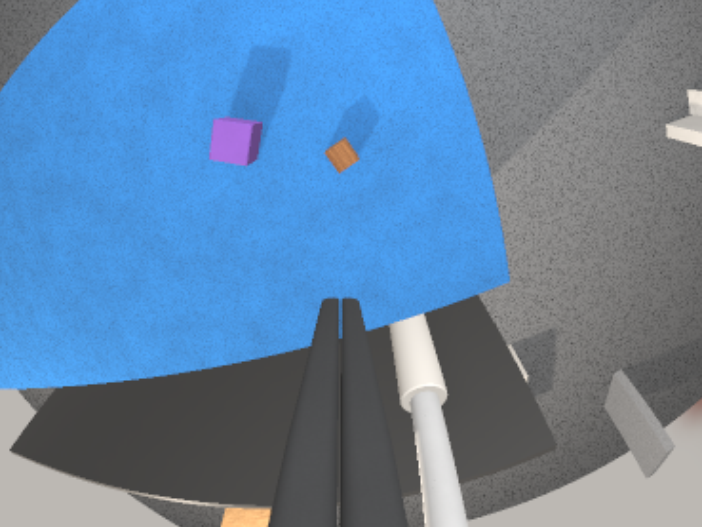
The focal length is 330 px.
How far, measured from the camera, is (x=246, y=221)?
434 mm

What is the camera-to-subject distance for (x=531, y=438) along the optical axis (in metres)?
0.46

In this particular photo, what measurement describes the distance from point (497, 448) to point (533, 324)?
4.381ft

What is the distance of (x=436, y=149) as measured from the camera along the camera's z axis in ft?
1.28

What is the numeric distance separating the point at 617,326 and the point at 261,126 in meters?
2.33

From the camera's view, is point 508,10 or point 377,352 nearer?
point 377,352

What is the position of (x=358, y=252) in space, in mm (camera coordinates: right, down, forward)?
(10, -16, 455)

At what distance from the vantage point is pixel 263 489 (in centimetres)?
54.7

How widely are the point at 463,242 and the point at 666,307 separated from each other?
2465mm

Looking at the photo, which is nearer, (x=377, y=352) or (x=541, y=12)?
(x=377, y=352)

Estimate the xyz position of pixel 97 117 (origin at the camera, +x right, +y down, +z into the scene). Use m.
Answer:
(-0.379, -0.210, 0.354)

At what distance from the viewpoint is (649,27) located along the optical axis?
83.8cm

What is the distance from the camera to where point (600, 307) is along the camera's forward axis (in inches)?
61.51

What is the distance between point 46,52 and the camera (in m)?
0.29

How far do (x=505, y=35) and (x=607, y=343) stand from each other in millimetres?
1960

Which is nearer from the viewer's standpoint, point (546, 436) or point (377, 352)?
point (546, 436)

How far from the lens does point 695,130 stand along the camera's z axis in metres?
0.88
